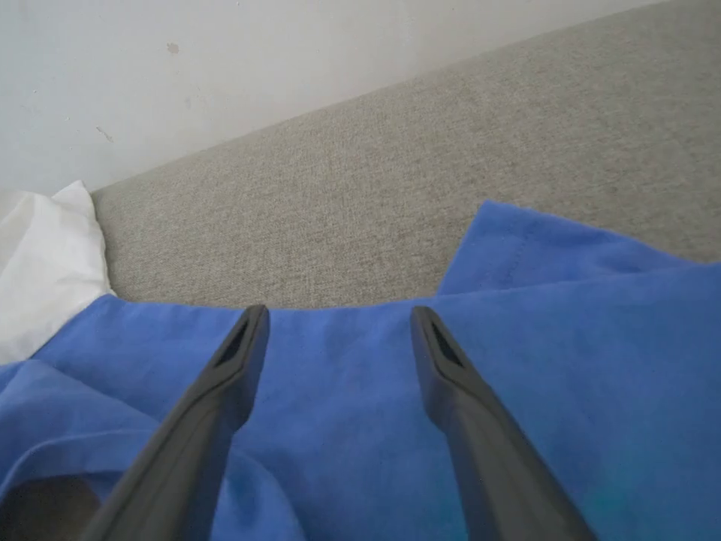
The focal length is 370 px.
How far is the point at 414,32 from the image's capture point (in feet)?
1.11

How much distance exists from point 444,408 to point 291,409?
0.165 ft

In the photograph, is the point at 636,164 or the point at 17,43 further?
the point at 17,43

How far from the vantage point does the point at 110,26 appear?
306 millimetres

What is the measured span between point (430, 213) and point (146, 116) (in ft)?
1.19

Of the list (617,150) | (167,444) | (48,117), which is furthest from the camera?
(48,117)

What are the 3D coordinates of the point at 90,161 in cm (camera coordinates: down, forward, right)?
(-12.6, 41.0, -31.3)

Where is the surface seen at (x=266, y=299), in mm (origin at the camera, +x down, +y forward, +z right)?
(12, 148, -38)

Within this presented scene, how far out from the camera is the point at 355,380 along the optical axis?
11.2cm

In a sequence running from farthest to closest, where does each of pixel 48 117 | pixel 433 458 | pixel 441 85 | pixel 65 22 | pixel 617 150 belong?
pixel 48 117, pixel 65 22, pixel 441 85, pixel 617 150, pixel 433 458

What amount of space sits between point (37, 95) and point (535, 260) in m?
0.47

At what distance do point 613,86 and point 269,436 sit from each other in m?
0.22

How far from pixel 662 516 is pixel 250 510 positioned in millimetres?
89

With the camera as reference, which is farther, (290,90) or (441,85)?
(290,90)

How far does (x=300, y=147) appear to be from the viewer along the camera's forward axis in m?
0.23

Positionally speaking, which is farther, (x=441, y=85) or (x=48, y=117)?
(x=48, y=117)

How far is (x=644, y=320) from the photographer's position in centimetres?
9.6

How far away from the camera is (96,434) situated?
9.9 cm

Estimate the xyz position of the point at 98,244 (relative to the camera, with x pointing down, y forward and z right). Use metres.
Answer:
(-0.015, 0.200, -0.147)

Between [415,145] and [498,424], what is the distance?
0.15m

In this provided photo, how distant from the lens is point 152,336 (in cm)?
14.5

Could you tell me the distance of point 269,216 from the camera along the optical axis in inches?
7.25

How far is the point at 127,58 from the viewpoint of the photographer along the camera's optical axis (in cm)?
32.9
